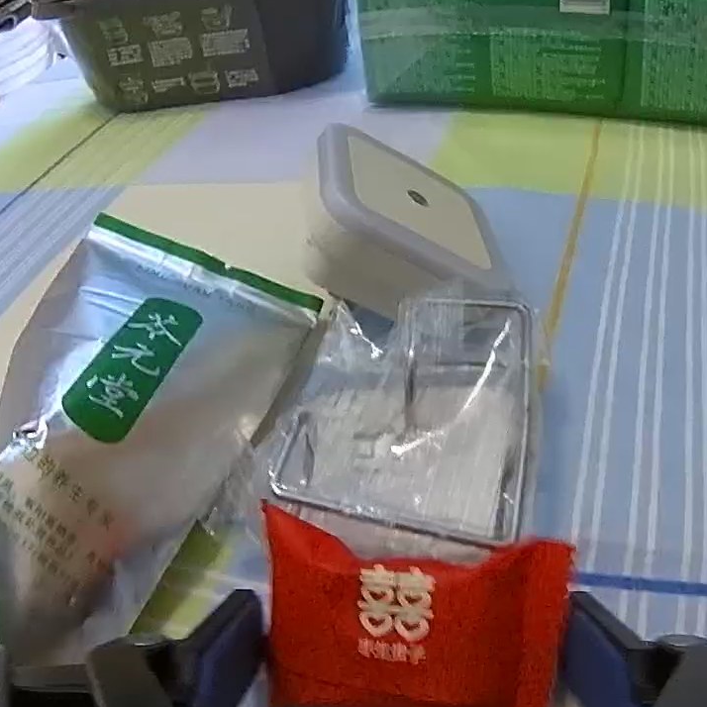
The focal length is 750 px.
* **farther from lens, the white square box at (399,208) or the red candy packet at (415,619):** white square box
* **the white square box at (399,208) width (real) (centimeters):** 5.6
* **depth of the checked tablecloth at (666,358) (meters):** 0.215
